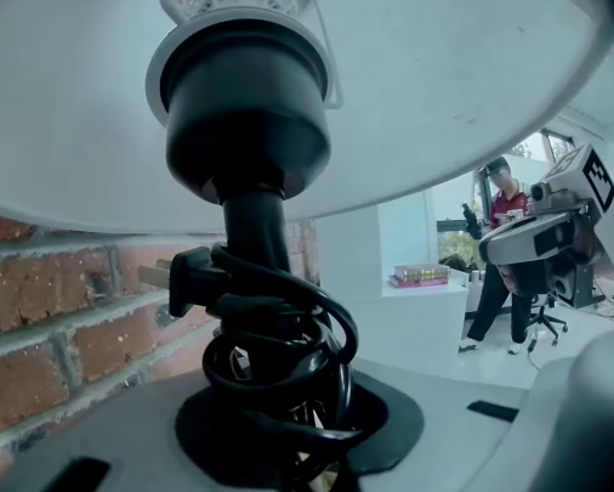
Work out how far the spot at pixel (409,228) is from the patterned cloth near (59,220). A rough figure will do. not in frame
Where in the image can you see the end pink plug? not in view
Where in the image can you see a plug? (180,280)
